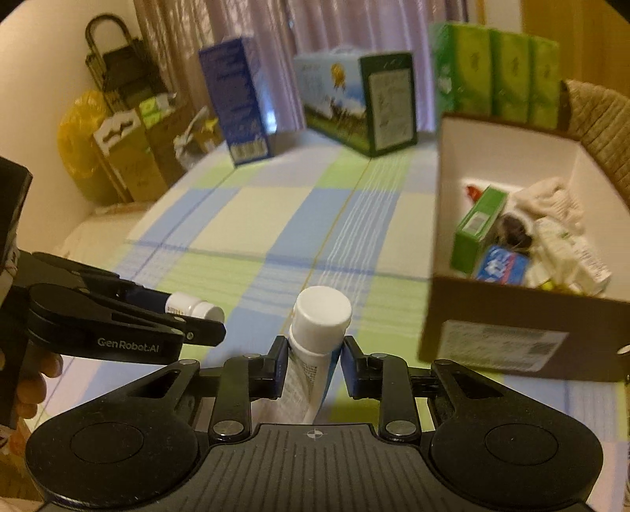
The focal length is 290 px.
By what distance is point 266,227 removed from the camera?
440mm

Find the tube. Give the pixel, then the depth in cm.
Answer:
(315, 335), 12.4 cm

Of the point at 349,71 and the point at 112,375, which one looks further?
the point at 349,71

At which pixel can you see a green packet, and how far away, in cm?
[478, 228], 27.5 cm

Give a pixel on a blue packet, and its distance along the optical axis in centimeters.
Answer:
(500, 266), 26.6 centimeters

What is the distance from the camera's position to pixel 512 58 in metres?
0.307

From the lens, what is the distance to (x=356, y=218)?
1.360 feet

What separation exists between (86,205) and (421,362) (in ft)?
6.286

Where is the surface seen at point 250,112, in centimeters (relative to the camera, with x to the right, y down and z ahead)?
(-12.9, -32.6, 52.9)

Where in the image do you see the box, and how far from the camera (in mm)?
(503,338), 185 mm

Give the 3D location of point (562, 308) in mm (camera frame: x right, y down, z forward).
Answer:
(164, 24, 143)

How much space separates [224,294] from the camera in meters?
0.360

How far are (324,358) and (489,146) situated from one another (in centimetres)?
43.5

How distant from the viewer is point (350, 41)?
111.0 cm

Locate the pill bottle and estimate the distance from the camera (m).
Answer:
[193,307], 0.210 m

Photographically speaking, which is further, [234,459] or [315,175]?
[315,175]

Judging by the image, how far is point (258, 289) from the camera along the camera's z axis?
356mm

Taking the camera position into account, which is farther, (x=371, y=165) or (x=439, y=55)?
(x=371, y=165)

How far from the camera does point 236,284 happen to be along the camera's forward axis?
14.50 inches

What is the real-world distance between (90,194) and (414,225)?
1.791 m

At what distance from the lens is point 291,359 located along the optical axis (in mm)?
136

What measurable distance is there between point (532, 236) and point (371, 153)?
0.338m
